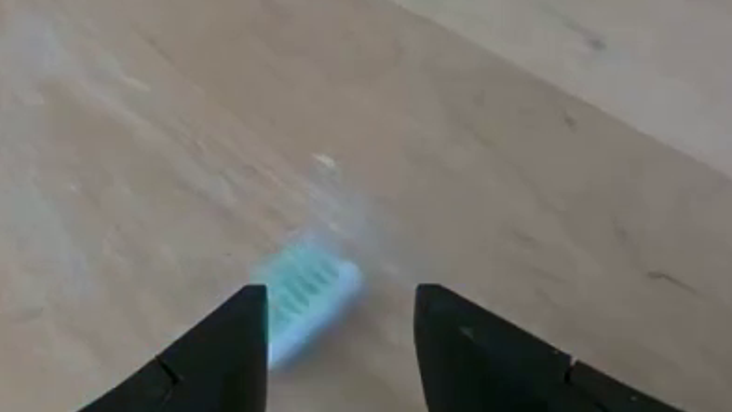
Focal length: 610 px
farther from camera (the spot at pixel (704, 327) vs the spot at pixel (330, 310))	the spot at pixel (330, 310)
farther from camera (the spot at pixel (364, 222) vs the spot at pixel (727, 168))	the spot at pixel (364, 222)
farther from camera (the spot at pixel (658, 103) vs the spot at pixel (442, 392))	the spot at pixel (658, 103)
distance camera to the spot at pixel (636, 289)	113 mm
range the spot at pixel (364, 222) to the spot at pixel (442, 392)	50 mm
